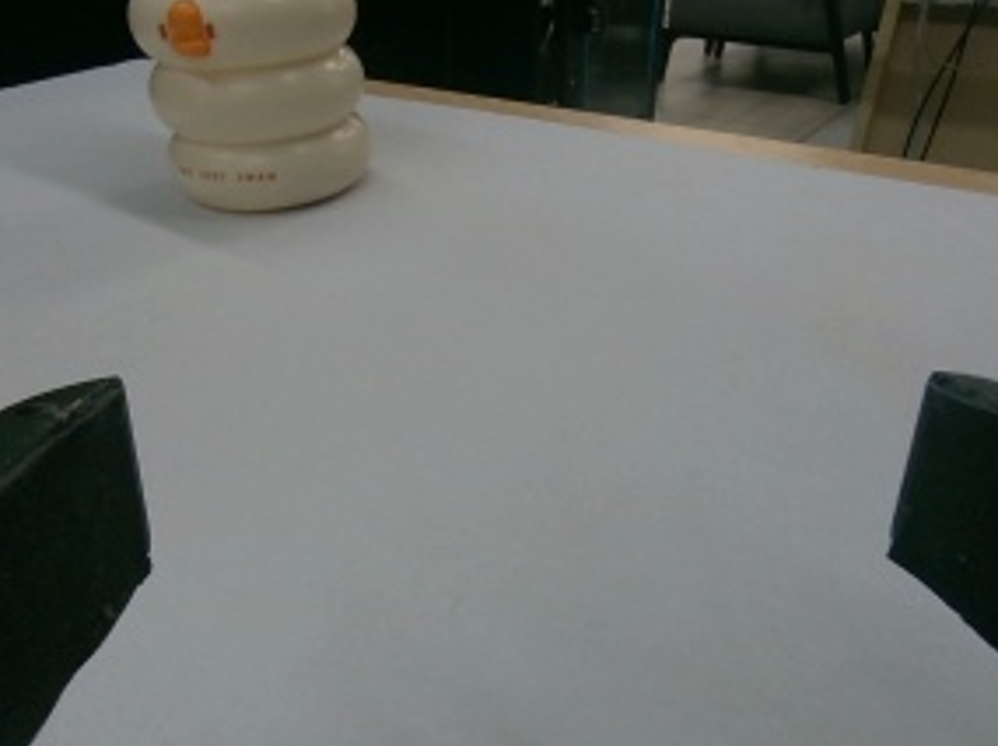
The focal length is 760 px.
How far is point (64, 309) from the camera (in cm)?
30.0
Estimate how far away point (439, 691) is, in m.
0.156
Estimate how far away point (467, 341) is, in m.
0.267
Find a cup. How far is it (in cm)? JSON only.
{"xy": [253, 106], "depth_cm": 33.9}
